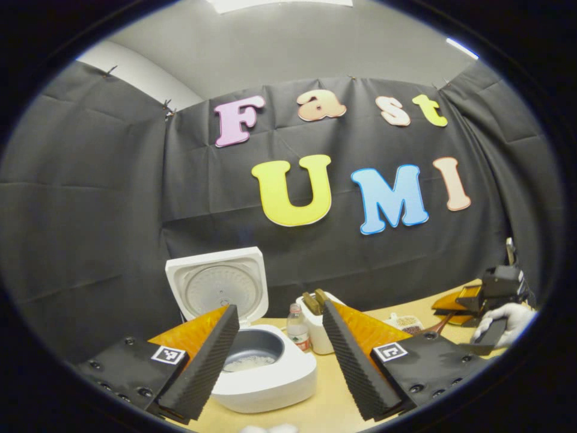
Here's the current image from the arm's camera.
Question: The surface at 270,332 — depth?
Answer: Looks like 46.8 centimeters.

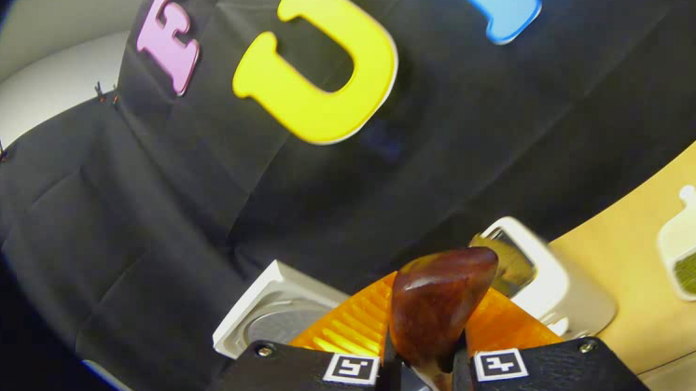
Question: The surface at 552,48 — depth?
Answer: Looks like 32.4 centimeters.

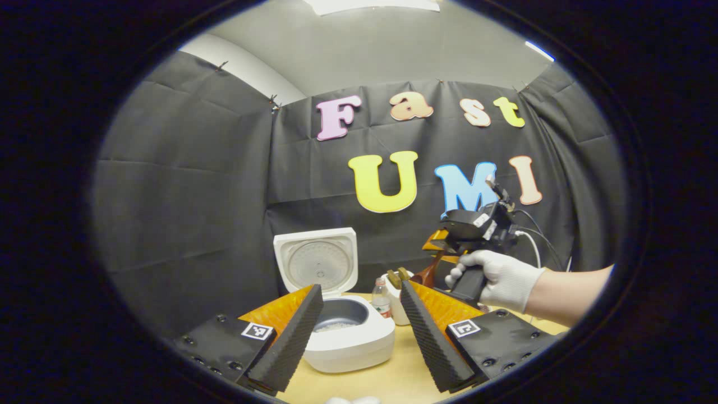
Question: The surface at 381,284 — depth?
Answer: Looks like 56.3 centimeters.

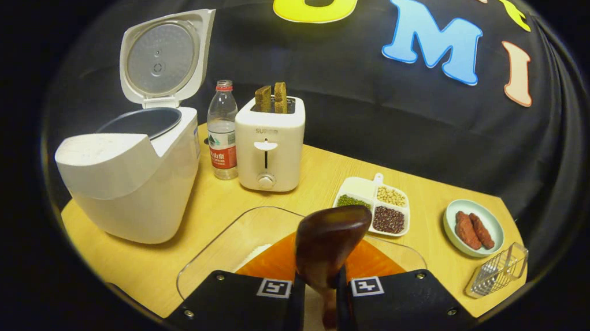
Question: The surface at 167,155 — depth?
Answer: Looks like 21.0 centimeters.

